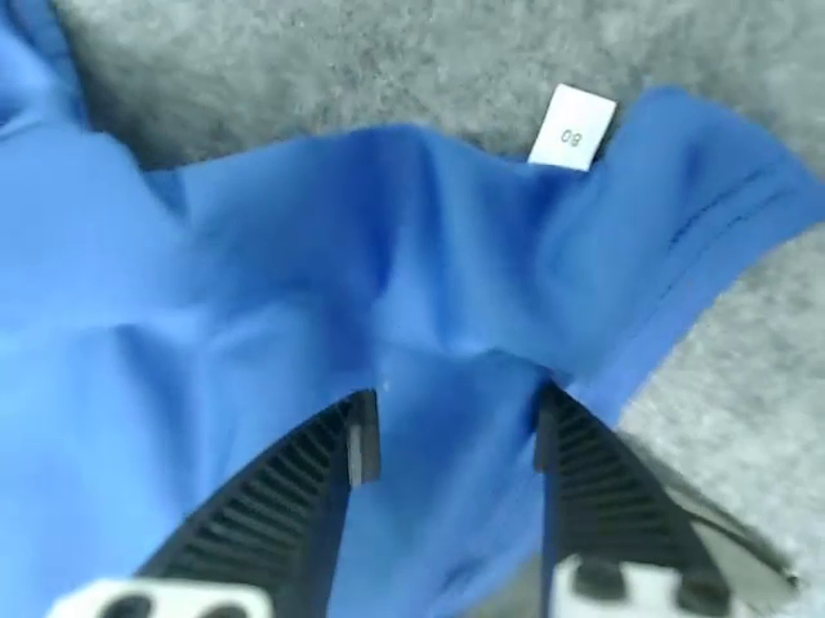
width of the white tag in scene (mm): 14
